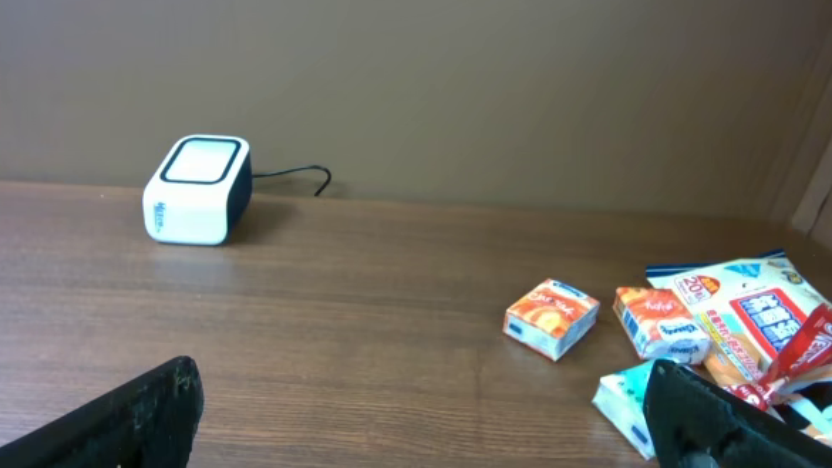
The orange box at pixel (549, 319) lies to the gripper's right.
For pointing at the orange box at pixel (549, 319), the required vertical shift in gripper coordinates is down.
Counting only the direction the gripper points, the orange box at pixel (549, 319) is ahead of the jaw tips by 23.2cm.
